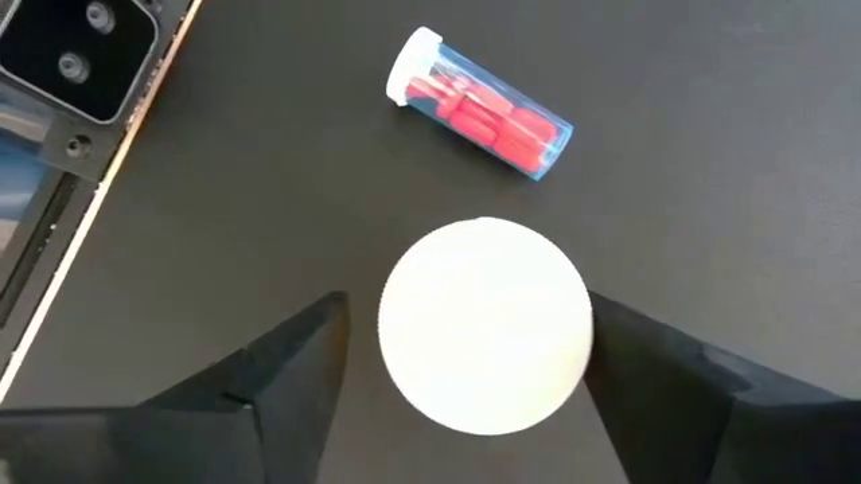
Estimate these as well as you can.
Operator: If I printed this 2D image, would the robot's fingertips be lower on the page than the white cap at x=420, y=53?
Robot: yes
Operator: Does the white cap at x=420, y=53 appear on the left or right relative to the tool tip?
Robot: left
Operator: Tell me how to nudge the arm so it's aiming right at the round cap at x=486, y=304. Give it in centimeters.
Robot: 0.2 cm to the right, then 1.0 cm up
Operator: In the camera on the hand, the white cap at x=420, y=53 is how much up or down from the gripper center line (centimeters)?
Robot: 6.3 cm up
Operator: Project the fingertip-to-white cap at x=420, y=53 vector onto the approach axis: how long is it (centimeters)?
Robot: ~6.6 cm
